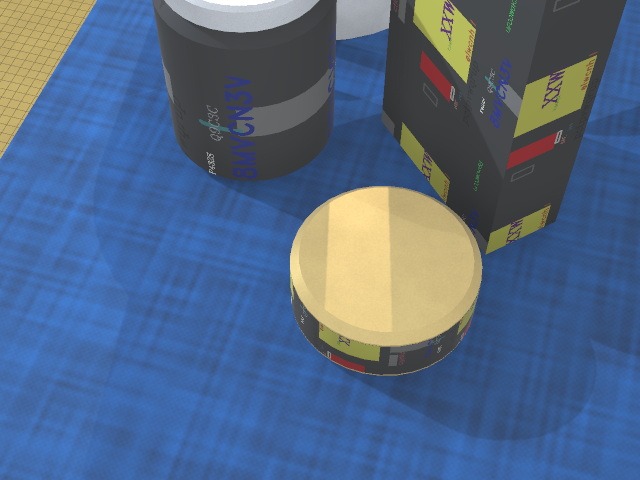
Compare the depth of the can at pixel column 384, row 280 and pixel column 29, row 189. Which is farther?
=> Pixel column 29, row 189
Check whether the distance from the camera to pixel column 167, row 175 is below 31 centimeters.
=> No
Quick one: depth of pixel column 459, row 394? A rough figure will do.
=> 45 centimeters
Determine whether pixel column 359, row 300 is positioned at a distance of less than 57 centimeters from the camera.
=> Yes
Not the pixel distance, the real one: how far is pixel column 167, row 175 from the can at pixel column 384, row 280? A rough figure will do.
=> 14 centimeters
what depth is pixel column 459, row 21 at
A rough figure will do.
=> 43 centimeters
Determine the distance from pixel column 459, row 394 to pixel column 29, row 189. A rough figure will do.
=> 24 centimeters
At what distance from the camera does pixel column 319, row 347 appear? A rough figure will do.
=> 46 centimeters
